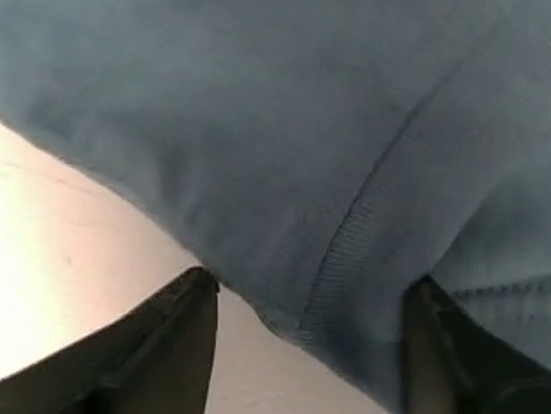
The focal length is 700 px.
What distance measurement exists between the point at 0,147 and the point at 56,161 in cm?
1.2

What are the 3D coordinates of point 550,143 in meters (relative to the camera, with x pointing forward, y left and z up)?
(0.130, -0.052, 0.012)

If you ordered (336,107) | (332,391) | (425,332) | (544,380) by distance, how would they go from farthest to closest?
(332,391), (336,107), (425,332), (544,380)

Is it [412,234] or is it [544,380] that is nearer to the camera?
[544,380]

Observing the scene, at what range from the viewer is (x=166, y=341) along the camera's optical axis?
10.9cm

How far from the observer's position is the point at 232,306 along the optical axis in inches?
6.55

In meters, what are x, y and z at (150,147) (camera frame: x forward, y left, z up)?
(0.137, 0.024, 0.011)

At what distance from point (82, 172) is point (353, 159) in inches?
2.20

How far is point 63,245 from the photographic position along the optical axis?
16.4 centimetres

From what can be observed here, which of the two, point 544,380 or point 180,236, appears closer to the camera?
point 544,380

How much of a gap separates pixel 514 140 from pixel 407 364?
46mm

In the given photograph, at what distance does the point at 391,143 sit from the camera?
5.08 inches

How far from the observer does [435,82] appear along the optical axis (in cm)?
12.5

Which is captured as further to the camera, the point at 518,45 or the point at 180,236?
the point at 180,236

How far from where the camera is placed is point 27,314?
0.575 feet

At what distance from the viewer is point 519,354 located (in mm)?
94

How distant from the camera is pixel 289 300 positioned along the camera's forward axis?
13.9cm

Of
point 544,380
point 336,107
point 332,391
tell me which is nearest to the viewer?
point 544,380

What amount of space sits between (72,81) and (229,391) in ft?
0.286

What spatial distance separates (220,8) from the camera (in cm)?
12.8

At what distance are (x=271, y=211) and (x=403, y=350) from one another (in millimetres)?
37

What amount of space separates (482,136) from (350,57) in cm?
2.8

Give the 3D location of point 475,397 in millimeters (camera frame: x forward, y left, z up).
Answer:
(79, -23, -22)
